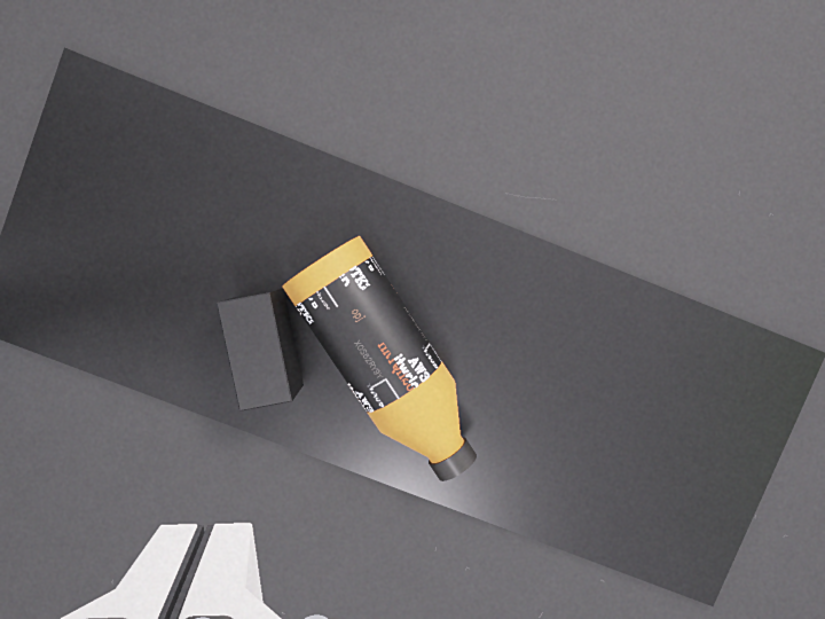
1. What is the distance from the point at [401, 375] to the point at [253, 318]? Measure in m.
0.10 meters.
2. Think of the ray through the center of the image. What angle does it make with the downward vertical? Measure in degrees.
5°.
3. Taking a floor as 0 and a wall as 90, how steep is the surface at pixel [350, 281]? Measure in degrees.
22°.
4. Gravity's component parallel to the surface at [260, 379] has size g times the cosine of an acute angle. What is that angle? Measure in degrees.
90°.
